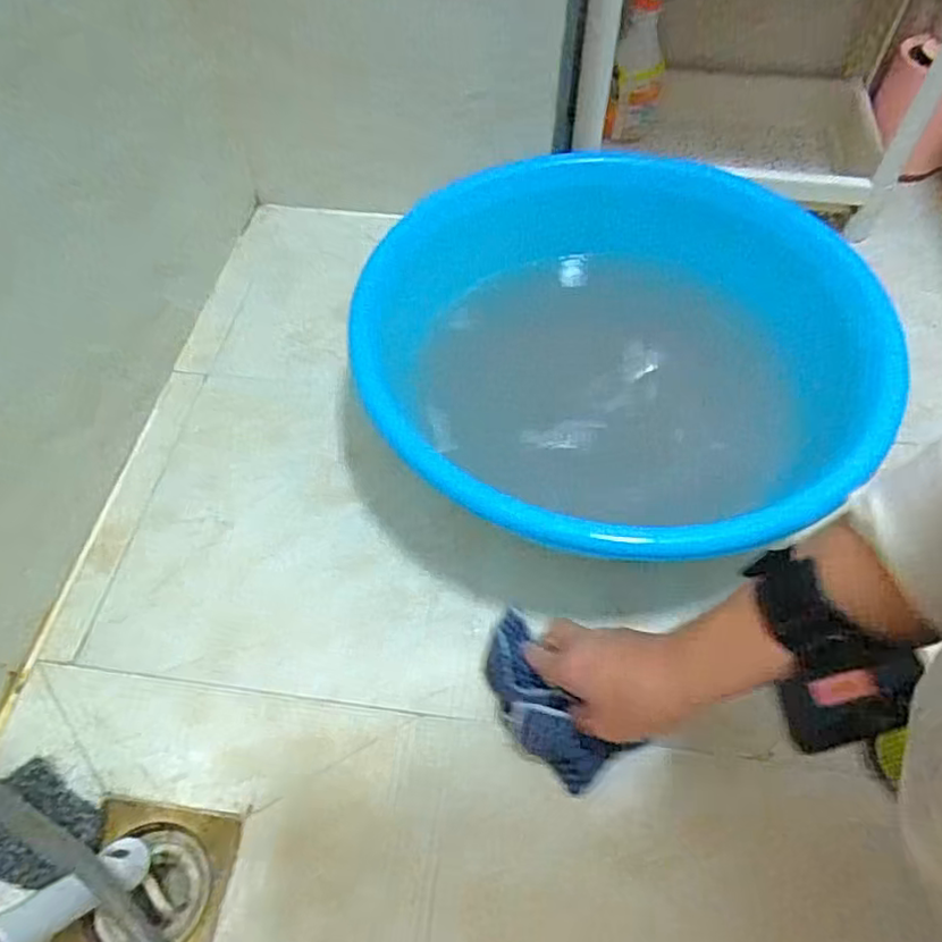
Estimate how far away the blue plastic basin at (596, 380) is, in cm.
56.7
